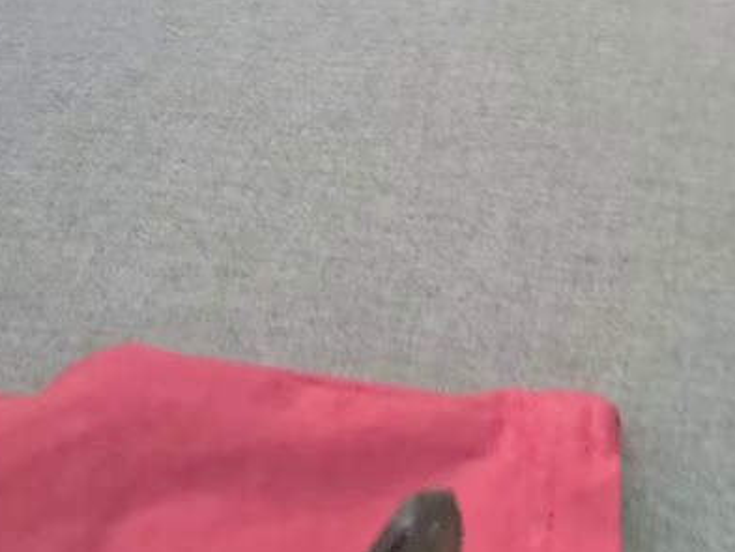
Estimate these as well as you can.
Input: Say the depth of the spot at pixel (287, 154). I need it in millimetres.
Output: 232 millimetres from the camera.
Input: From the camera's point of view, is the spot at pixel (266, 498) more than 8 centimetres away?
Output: yes
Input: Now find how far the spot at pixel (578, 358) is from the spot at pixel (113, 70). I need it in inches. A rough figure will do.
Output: Around 6 inches.
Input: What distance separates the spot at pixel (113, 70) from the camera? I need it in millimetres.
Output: It's about 269 millimetres away.
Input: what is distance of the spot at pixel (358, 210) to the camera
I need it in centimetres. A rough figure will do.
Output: Somewhere near 21 centimetres.
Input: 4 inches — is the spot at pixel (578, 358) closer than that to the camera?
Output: no
